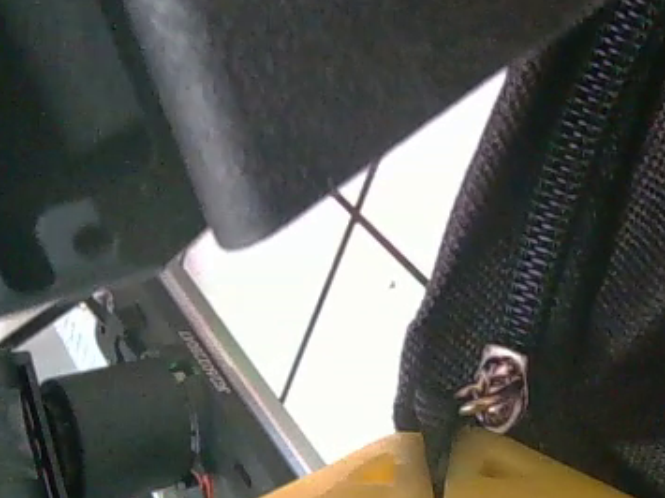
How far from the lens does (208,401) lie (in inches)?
14.28

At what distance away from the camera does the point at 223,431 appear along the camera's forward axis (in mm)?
357

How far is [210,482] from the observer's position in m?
0.369

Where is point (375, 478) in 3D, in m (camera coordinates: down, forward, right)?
(0.025, 0.081, 0.005)

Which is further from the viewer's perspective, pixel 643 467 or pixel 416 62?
pixel 643 467

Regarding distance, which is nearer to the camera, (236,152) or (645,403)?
(236,152)

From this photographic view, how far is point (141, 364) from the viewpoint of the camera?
1.214ft

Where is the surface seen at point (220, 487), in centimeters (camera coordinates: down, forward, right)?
(11.3, 36.7, -5.2)

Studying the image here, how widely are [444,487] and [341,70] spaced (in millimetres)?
47

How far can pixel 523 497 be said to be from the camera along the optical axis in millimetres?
73

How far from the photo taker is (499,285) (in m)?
0.091

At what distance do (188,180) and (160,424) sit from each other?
1.022 ft

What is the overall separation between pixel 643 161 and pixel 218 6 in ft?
0.193

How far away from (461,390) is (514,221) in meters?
0.023

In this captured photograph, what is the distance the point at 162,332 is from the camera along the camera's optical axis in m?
0.398

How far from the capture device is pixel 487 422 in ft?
0.311

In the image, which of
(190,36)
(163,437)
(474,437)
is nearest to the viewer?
(190,36)

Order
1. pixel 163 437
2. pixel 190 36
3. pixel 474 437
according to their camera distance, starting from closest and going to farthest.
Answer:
1. pixel 190 36
2. pixel 474 437
3. pixel 163 437

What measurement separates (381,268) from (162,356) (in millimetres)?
156

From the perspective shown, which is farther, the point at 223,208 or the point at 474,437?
the point at 474,437

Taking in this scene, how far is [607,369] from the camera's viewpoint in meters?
0.091

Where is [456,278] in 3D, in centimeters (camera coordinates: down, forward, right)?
(0.4, 9.0, 1.5)
